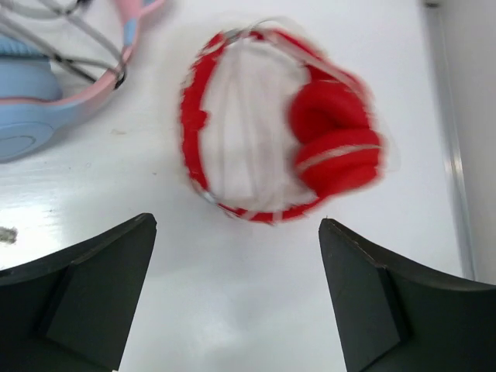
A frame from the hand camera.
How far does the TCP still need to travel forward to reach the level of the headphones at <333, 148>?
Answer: 11.7 centimetres
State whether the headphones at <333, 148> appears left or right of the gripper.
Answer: Right
